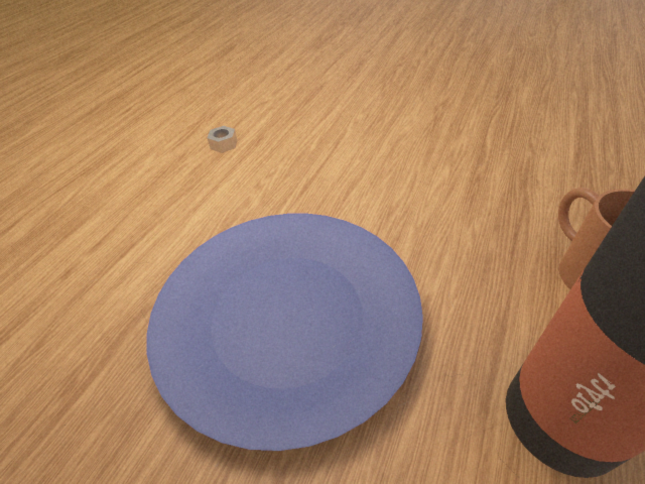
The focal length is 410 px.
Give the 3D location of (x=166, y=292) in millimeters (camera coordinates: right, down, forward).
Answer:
(-158, 52, 414)

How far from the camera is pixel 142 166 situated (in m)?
0.60

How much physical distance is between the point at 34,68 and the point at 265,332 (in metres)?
0.87

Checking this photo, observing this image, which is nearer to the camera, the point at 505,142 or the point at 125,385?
the point at 125,385

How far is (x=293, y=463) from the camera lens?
0.32 m

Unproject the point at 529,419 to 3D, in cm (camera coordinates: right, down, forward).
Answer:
(15.2, 13.0, 29.8)

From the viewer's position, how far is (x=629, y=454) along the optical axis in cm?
26.0

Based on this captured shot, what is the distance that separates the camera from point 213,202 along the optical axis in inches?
21.23

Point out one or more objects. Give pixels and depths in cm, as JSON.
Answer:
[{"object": "nut", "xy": [224, 142], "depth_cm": 60.8}, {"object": "plate", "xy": [284, 332], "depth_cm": 39.4}]

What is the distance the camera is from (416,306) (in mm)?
386

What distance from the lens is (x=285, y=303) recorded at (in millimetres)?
417

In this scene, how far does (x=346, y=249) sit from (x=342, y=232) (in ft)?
0.07

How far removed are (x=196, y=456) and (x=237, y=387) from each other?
60 millimetres

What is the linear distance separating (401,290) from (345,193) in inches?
7.15

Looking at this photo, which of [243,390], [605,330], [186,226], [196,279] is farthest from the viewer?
[186,226]

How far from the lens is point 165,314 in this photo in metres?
0.40

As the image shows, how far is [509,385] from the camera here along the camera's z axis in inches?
13.72

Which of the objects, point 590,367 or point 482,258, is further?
point 482,258
